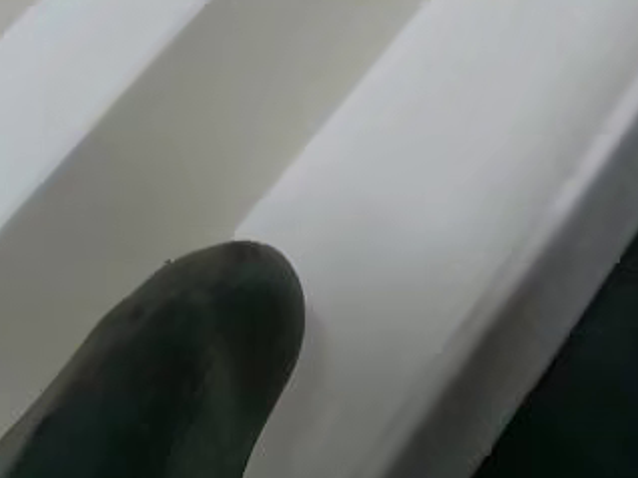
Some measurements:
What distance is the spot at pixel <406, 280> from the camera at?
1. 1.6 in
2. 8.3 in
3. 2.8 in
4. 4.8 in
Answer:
4.
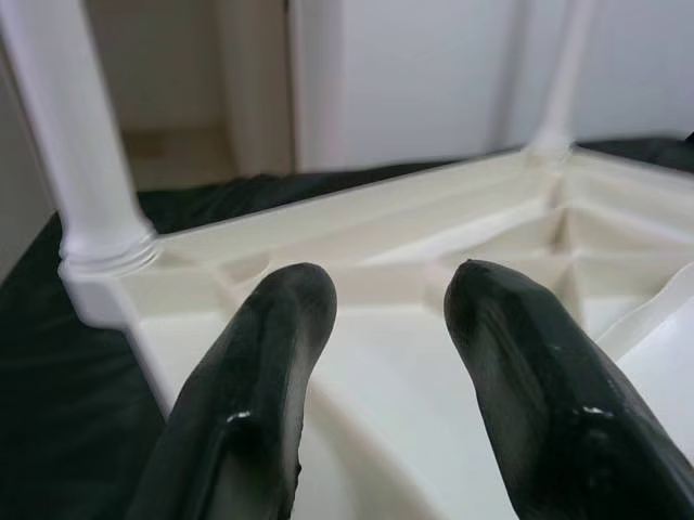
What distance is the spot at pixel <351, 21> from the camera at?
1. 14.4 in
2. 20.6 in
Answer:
2.
